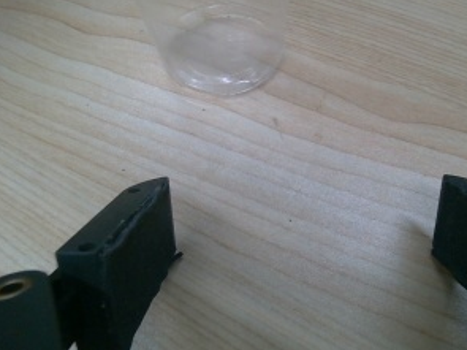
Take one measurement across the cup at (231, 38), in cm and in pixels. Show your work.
Real size ≈ 4.8 cm
Edges: (154, 38), (282, 38)
Size in pixels = 282 − 154 = 128 px
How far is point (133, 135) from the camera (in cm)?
12.2
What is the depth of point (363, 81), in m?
0.134
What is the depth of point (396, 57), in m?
0.141
